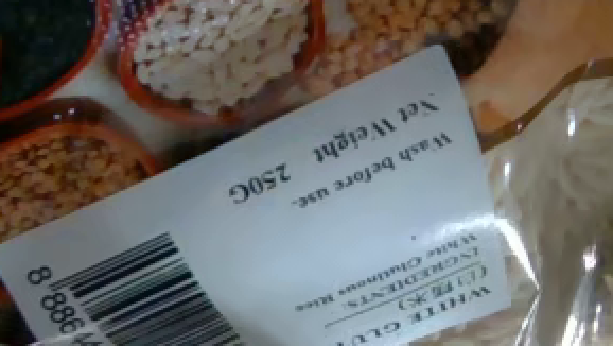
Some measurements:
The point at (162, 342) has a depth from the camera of 8.7 centimetres.
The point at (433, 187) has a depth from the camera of 8.8 centimetres.
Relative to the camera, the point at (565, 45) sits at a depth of 9.0 centimetres.
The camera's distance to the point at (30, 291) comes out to 8.0 centimetres.
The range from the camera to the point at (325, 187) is 8.5 centimetres.
